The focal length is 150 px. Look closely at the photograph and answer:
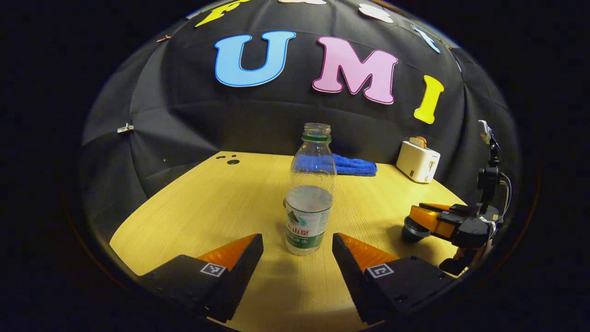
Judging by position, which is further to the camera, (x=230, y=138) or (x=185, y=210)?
(x=230, y=138)

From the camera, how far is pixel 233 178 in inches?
17.82

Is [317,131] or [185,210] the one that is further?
[185,210]

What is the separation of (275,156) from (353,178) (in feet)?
1.152

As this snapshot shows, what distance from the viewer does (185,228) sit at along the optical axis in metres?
0.226

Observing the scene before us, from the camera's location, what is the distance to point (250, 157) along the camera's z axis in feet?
2.072

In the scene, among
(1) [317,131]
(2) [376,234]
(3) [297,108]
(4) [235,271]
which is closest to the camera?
(4) [235,271]

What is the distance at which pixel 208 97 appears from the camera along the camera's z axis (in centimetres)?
47.3

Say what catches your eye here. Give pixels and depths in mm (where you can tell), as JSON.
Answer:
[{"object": "clear uncapped plastic water bottle", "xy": [309, 203]}, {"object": "pale wooden worktop", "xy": [208, 203], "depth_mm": 322}]

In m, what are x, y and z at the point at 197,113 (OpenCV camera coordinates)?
(-0.436, -0.283, 0.511)

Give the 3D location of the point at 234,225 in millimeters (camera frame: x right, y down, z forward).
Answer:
(-126, 134, 268)

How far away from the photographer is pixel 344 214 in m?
0.326

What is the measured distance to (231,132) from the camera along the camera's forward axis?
1.938 feet

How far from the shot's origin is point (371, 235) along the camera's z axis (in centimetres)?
25.6

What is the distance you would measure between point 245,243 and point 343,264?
96mm

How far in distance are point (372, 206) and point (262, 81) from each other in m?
0.594

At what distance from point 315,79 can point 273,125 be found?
10.74 inches

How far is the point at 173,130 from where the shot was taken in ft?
1.640
